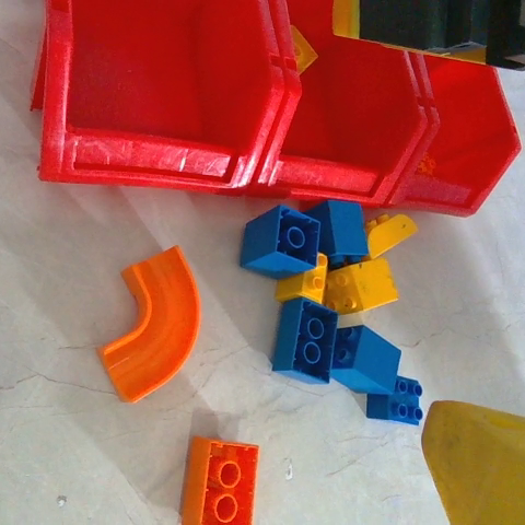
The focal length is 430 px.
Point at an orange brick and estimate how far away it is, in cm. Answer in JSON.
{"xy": [220, 509], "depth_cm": 22.2}
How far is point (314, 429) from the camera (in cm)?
28.2
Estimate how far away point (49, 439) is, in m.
0.208
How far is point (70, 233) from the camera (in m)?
0.237
